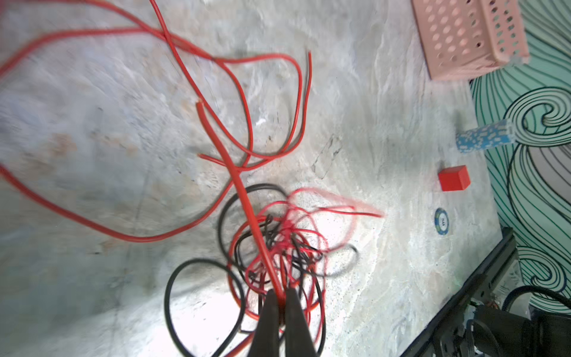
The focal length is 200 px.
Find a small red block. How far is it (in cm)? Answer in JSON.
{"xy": [453, 176], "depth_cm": 31.8}
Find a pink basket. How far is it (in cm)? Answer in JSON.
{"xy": [473, 32], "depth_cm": 29.2}
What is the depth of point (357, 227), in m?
0.23
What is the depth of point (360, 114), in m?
0.26
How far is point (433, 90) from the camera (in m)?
0.36
